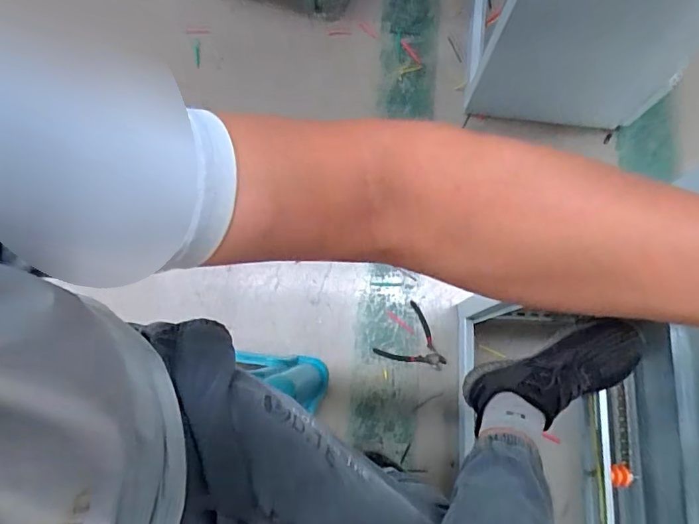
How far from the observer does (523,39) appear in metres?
1.010

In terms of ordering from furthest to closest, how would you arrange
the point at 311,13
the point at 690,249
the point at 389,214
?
the point at 311,13 → the point at 389,214 → the point at 690,249

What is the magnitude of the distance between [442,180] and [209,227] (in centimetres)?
11.5

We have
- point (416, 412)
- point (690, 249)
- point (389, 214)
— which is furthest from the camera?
point (416, 412)

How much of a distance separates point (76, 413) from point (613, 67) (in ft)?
3.720

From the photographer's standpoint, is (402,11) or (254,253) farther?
(402,11)

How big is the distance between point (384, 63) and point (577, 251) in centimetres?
119.2

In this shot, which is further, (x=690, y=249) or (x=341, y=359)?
(x=341, y=359)

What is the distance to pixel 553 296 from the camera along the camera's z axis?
257 millimetres

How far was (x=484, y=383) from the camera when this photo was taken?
0.788 meters

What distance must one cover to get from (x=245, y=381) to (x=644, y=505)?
0.858 metres

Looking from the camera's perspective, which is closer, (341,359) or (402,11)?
(341,359)

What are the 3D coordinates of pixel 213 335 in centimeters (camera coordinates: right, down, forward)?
(-14.1, 7.7, 51.3)

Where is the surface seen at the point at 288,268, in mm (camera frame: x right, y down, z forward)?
(-138, 14, 1111)

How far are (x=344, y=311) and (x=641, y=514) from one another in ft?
2.282

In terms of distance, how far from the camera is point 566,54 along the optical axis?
1017 millimetres

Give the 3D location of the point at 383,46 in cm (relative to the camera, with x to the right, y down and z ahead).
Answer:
(8.9, -56.0, 128.4)

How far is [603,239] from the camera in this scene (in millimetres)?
227

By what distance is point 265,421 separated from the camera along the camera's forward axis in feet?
1.600

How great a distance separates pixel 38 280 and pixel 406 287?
3.075 ft

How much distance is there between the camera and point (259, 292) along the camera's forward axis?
1109 mm

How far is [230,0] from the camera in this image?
4.387 feet

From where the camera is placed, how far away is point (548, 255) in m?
0.242
